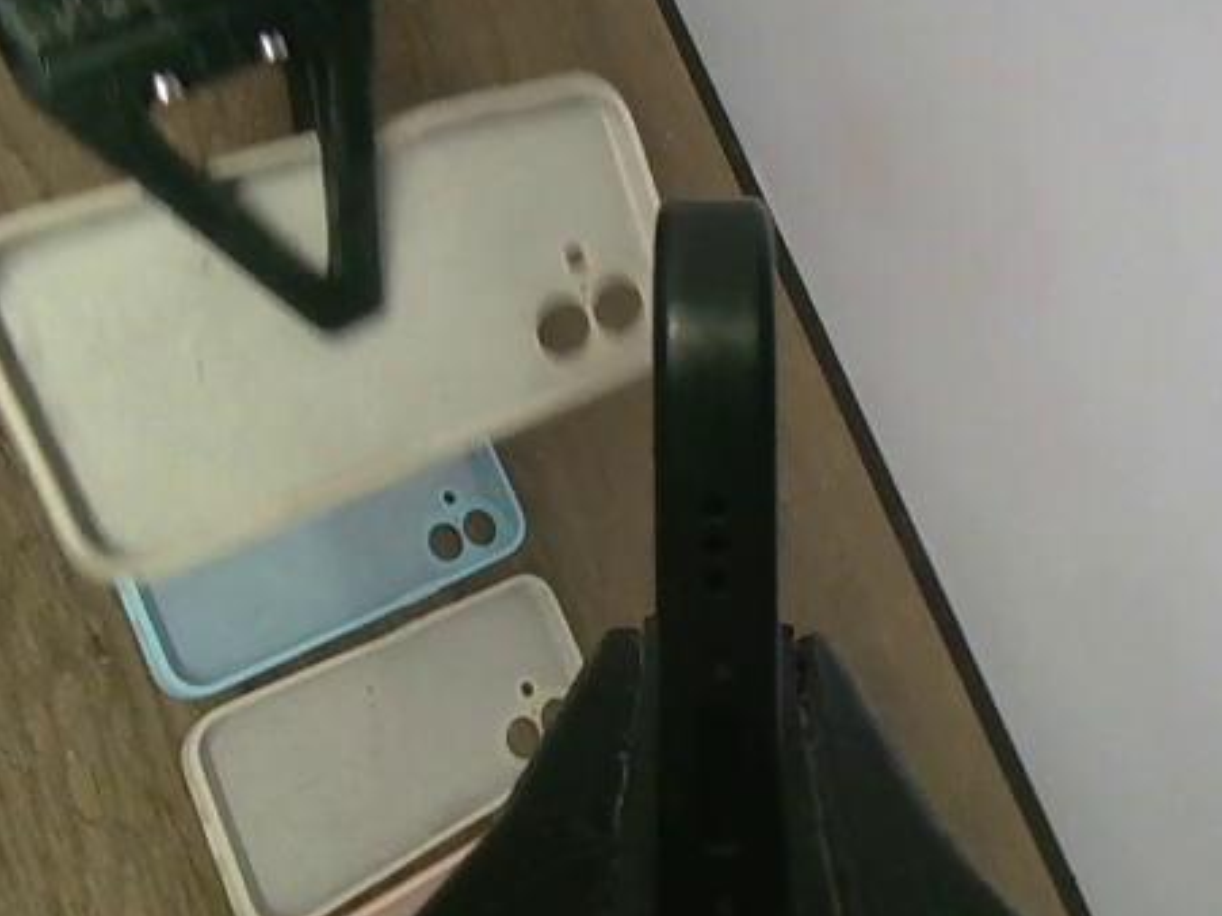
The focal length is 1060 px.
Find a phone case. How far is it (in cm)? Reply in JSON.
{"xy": [331, 776], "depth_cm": 36.7}
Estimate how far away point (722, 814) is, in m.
0.076
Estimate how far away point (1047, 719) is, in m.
0.615
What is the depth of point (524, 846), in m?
0.060
